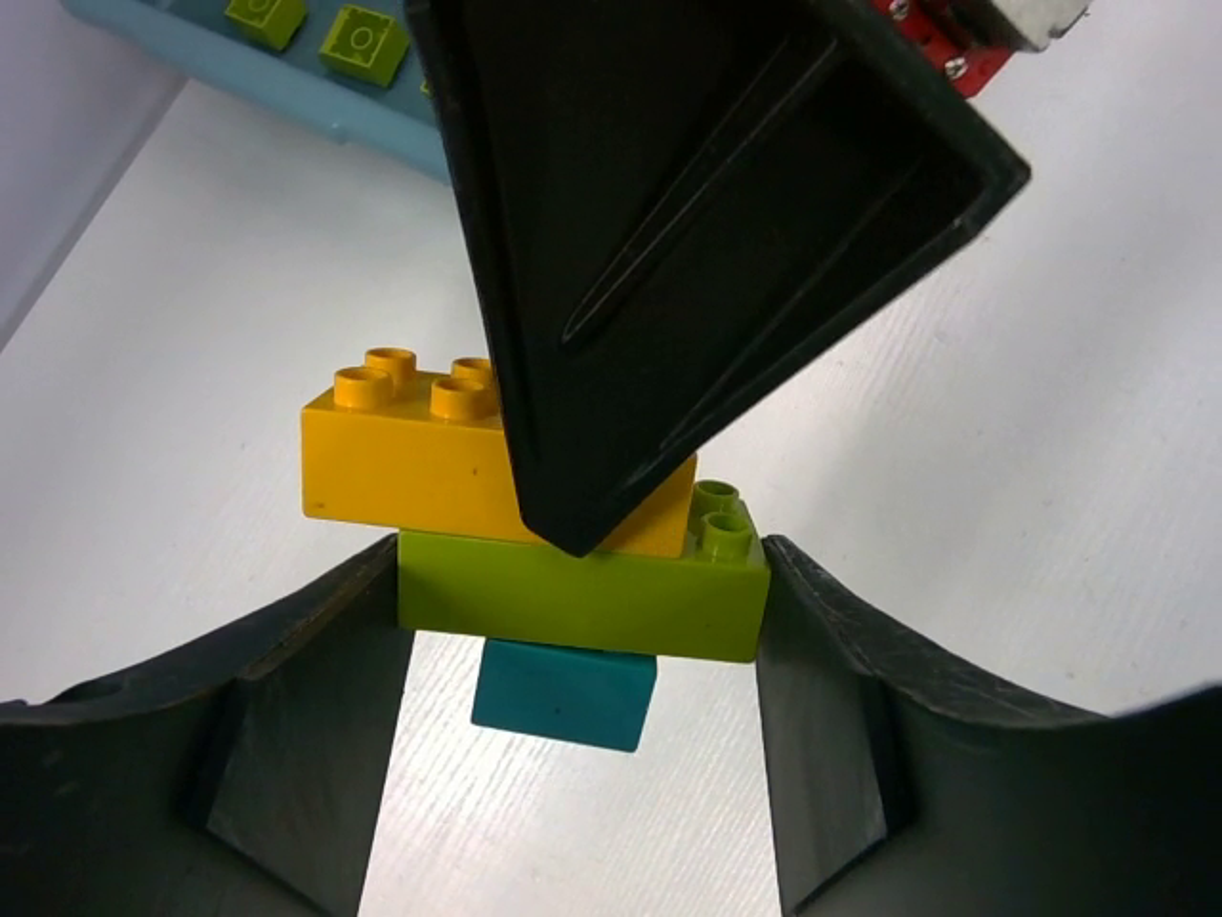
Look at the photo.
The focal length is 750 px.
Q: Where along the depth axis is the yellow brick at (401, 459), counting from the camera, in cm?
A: Approximately 12.1 cm.
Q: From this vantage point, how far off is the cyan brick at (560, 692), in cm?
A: Approximately 13.5 cm.
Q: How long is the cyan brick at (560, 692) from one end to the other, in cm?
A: Approximately 3.1 cm.
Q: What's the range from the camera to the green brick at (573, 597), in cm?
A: Approximately 12.8 cm.
